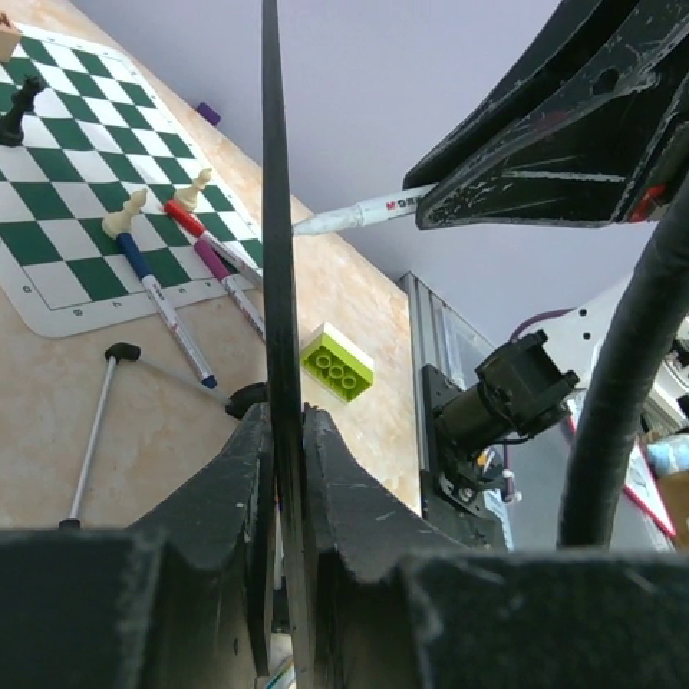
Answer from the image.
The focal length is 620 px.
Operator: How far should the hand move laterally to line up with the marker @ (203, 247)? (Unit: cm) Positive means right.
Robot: -7.7
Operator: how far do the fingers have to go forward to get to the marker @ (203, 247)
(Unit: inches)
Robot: 13.6
